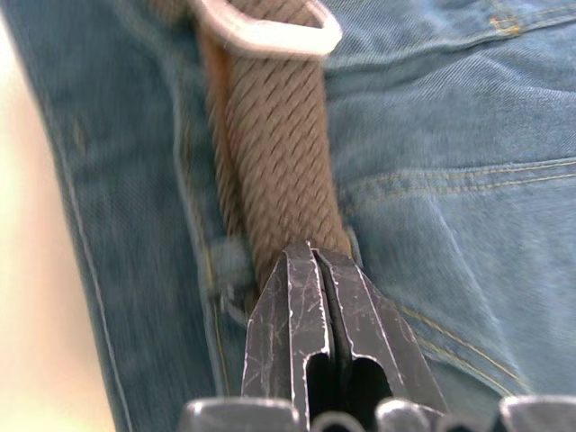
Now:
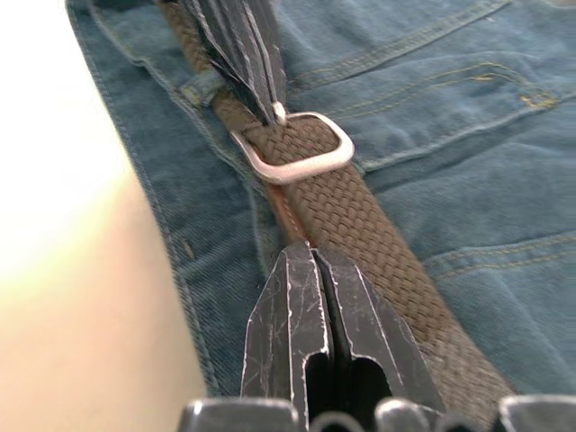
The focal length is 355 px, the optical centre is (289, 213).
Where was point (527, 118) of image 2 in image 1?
[492, 43]
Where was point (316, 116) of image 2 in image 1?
out of view
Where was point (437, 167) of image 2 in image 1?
[393, 80]
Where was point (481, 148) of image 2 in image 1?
[440, 67]
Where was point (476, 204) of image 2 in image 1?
[425, 125]
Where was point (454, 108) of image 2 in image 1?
[421, 16]
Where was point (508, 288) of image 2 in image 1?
[440, 213]
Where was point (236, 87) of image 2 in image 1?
out of view
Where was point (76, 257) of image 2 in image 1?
out of view
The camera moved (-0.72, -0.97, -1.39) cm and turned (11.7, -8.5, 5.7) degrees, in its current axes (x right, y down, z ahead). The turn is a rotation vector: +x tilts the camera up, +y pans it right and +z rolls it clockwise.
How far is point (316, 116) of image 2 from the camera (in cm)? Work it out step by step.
Match in image 1: out of view, so can't triangulate
Depth by eye: about 14.4 cm
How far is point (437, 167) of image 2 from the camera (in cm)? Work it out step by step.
Match in image 1: (393, 80)
Lens distortion: small
Without the rotation = (393, 80) rotated by (-11.7, 8.5, -5.7) degrees = (435, 141)
Shift in y = 141 - 167 = -26 px
Pixels from centre = 141 - 213 = -72 px
Depth = (focal length * move down - pixels from centre * move ahead) / shift = (355 * (-0.97) - (-72) * (-1.39)) / (-26) = (-344.35 - 100.08) / (-26) = -444.43 / (-26) = 17.1 cm
